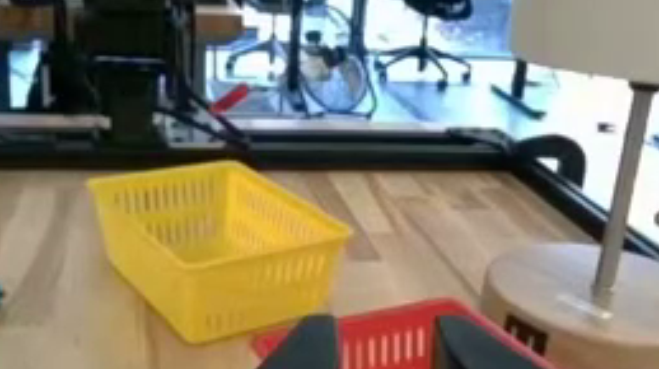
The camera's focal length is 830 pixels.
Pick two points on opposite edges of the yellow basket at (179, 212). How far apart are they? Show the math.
Physical span ≈ 15.0 cm
Edges: (115, 265), (350, 233)
Span in pixels = sqrt((350 - 115)^2 + (265 - 233)^2) = 237 px
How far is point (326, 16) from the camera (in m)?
4.48
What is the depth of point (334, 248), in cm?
49.8
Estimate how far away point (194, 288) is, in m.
0.45
